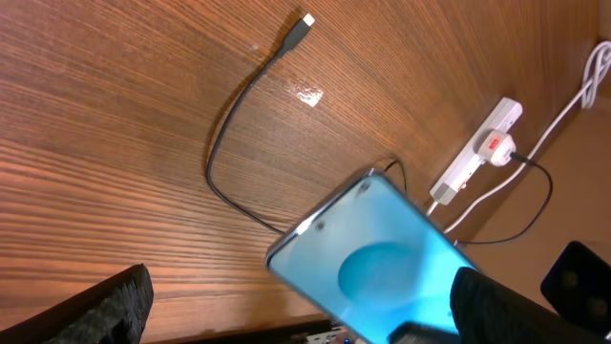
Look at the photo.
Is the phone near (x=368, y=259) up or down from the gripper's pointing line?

Down

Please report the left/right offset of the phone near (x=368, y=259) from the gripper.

Right 2.9 cm

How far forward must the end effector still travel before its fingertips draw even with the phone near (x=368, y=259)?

~3.7 cm

